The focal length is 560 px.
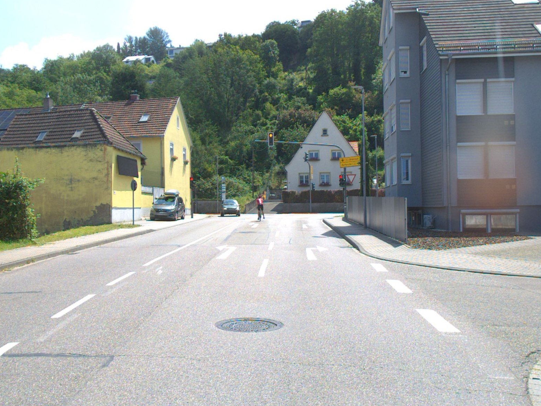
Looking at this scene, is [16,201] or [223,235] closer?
[16,201]

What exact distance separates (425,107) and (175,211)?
18.2 m

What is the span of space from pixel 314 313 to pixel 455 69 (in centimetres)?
1983

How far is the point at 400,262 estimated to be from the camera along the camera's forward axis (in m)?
14.3

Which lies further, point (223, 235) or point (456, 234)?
point (223, 235)

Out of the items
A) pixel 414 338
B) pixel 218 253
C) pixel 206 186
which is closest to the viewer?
pixel 414 338

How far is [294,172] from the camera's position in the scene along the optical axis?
69647mm

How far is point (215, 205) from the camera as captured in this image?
65.9m

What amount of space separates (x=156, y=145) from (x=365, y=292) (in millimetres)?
36750

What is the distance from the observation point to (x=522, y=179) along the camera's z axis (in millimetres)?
24543

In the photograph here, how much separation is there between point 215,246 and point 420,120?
15.0 m

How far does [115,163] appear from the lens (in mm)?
33669

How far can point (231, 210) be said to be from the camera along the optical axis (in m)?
47.7

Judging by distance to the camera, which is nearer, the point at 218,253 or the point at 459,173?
the point at 218,253

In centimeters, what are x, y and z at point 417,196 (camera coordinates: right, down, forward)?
(751, -32, 2915)

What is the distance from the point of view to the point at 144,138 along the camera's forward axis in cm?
4415

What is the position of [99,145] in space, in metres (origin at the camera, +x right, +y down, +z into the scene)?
(-10.27, -3.30, 33.54)

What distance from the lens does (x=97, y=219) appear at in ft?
110

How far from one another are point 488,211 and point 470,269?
12837 millimetres

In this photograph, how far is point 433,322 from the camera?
24.9 feet

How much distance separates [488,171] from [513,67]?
437 centimetres

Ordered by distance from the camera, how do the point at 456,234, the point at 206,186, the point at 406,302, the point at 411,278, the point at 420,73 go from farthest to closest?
the point at 206,186 > the point at 420,73 > the point at 456,234 > the point at 411,278 > the point at 406,302

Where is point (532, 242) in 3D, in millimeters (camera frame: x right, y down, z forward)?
(8240, 1178, 17987)
